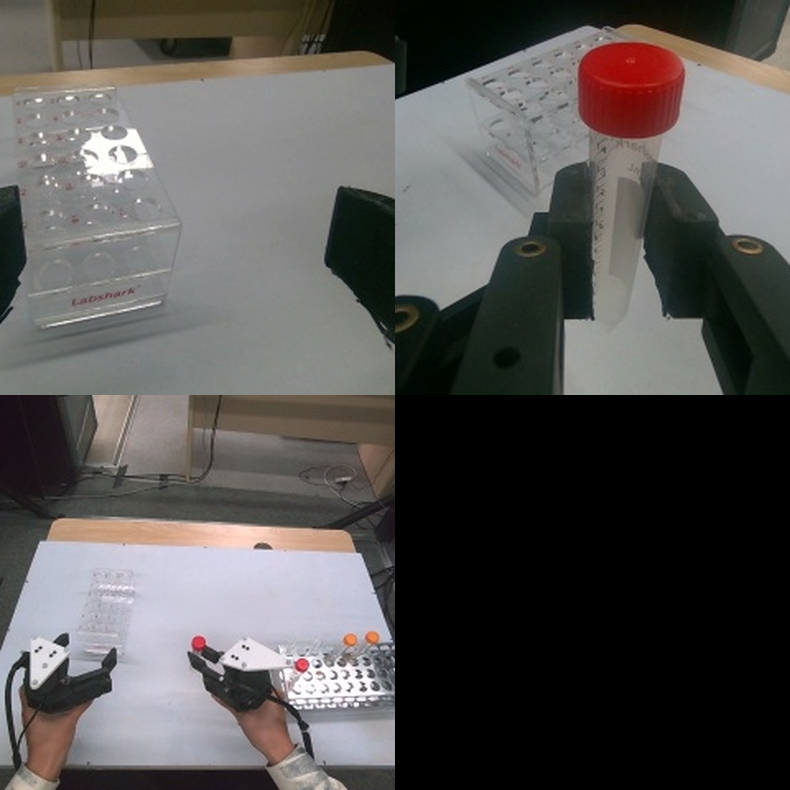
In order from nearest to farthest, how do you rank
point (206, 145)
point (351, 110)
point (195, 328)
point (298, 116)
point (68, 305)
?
point (68, 305) < point (195, 328) < point (206, 145) < point (298, 116) < point (351, 110)

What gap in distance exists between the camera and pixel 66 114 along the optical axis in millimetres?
238

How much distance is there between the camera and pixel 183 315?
22.0 centimetres

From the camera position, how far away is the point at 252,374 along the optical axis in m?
0.203

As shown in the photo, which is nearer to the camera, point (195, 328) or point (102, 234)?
point (102, 234)

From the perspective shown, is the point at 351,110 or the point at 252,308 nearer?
the point at 252,308

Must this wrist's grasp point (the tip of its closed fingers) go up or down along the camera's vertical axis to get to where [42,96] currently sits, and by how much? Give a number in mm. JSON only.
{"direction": "up", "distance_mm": 83}

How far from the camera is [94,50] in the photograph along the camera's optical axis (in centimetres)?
221.8

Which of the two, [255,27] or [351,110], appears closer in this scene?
[351,110]

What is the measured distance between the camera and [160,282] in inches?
8.18

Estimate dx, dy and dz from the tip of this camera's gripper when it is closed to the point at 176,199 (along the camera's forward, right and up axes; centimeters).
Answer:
(18.3, -0.8, 0.5)

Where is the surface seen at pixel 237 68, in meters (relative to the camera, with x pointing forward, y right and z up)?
(0.575, 0.061, 0.202)

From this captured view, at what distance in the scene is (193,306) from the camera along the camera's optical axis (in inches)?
8.87

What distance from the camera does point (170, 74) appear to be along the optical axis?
1.719ft

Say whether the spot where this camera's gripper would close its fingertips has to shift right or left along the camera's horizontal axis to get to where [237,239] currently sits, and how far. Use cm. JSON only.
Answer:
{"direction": "right", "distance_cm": 3.8}

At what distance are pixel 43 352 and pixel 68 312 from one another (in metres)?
0.025

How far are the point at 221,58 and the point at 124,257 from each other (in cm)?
237.7

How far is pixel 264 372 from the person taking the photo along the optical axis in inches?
8.06

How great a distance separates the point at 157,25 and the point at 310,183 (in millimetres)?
1409

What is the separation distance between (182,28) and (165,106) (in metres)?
1.332

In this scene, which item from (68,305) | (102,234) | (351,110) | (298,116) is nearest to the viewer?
(102,234)

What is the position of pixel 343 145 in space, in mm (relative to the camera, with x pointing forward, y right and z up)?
(405, 150, 55)

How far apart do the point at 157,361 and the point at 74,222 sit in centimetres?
9.1

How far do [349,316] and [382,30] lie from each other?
134.5 centimetres

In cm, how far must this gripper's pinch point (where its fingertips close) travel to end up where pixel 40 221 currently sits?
8.4

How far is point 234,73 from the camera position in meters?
0.558

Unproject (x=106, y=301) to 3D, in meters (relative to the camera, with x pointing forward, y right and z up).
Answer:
(0.201, -0.053, -0.061)
